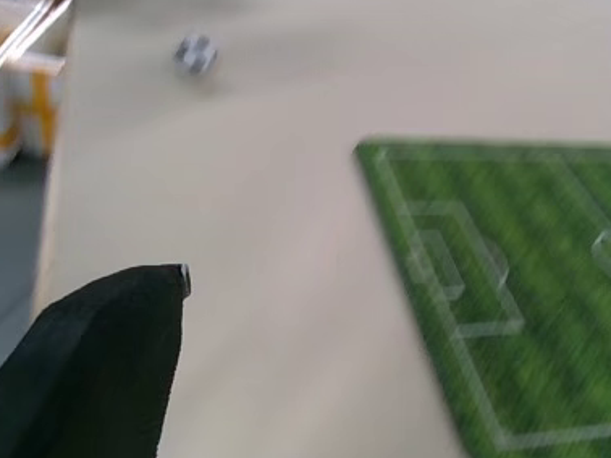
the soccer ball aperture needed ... 24 mm
